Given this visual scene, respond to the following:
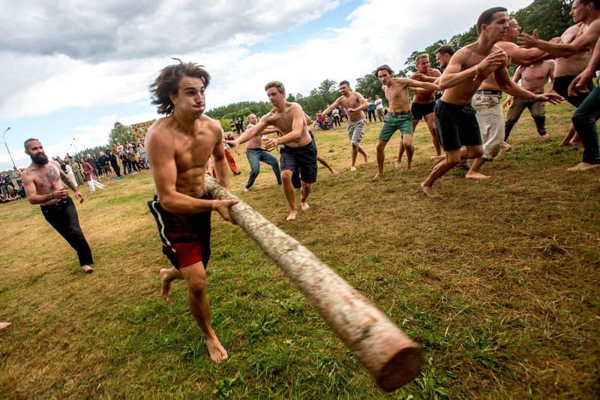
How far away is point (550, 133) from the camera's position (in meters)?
7.17

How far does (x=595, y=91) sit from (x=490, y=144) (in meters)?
1.41

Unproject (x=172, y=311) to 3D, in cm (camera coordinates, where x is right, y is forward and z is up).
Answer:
(-146, 331, -127)

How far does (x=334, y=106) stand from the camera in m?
8.48

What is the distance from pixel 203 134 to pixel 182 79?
0.50 metres

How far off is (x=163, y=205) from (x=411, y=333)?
2.23 m

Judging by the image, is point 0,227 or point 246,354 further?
point 0,227

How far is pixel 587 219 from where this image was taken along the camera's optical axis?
316cm

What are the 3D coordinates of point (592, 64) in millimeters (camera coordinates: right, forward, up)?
(3843, 3809, 1786)

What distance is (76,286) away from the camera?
15.1ft

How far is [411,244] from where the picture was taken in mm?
3553

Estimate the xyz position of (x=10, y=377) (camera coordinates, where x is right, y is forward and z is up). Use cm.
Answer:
(-284, 284, -174)

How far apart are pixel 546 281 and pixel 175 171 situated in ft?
10.6

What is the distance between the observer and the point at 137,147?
27.3 meters

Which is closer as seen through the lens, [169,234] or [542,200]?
[169,234]

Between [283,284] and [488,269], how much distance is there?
82.0 inches

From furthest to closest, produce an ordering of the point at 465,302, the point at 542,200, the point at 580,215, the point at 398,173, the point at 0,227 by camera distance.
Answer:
the point at 0,227 > the point at 398,173 > the point at 542,200 > the point at 580,215 > the point at 465,302

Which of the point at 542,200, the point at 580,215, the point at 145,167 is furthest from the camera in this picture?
the point at 145,167

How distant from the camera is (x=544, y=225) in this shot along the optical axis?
3.25 m

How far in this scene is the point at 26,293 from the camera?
15.7ft

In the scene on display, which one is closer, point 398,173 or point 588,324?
point 588,324

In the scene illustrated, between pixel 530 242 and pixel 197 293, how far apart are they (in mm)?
3340

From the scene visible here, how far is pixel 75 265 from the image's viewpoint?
5.54 meters
